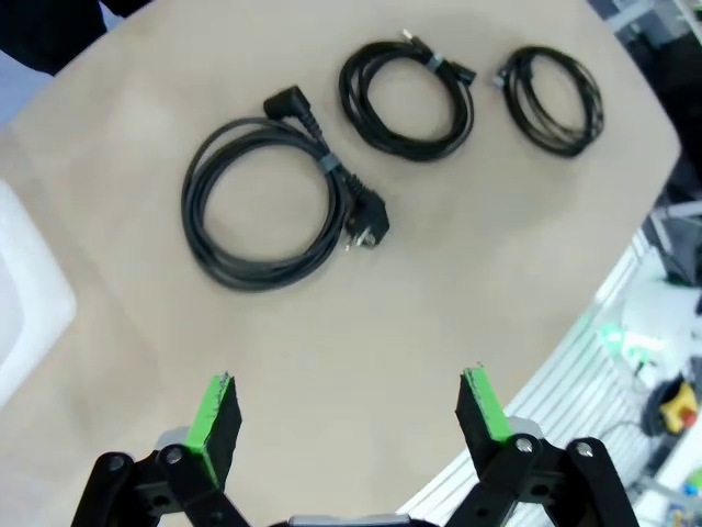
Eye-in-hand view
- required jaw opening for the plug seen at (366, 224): 4 cm
